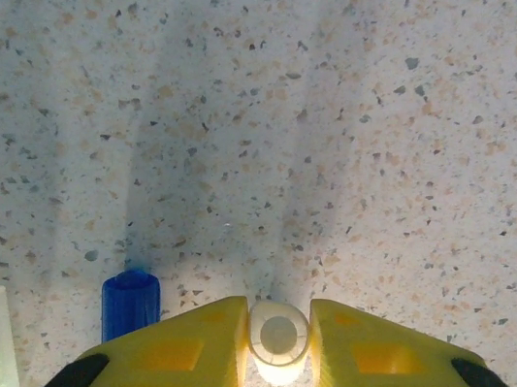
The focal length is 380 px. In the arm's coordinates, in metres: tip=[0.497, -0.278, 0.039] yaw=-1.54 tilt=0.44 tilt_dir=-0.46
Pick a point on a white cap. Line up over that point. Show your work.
White cap: at (278, 326)
Where the gripper would land: (278, 318)
Error right in the picture ≈ 0.000 m
Error up in the picture ≈ -0.002 m
Picture right, in the arm's axes = (cos(yaw), sin(yaw)) = (cos(-1.54), sin(-1.54)) = (0.031, -1.000)
Picture up, in the arm's axes = (-sin(yaw), cos(yaw)) = (1.000, 0.031)
Move = error right · picture right + error up · picture up = 0.000 · (0.031, -1.000) + (-0.002) · (1.000, 0.031) = (-0.002, 0.000) m
Target = tip + move = (0.497, -0.278) + (-0.002, 0.000) = (0.495, -0.278) m
Distance to move = √((-0.002)² + 0.000²) = 0.002 m
Lined up before moving (within 0.02 m)? 0.002 < 0.02, so yes
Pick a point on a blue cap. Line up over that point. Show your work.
Blue cap: at (130, 294)
Where the gripper would land: (278, 318)
Error right in the picture ≈ -0.037 m
Error up in the picture ≈ 0.004 m
Picture right, in the arm's axes = (cos(yaw), sin(yaw)) = (cos(-1.54), sin(-1.54)) = (0.031, -1.000)
Picture up, in the arm's axes = (-sin(yaw), cos(yaw)) = (1.000, 0.031)
Move = error right · picture right + error up · picture up = -0.037 · (0.031, -1.000) + 0.004 · (1.000, 0.031) = (0.003, 0.037) m
Target = tip + move = (0.497, -0.278) + (0.003, 0.037) = (0.500, -0.241) m
Distance to move = √(0.003² + 0.037²) = 0.037 m
Lined up before moving (within 0.02 m)? 0.037 ≥ 0.02, so no
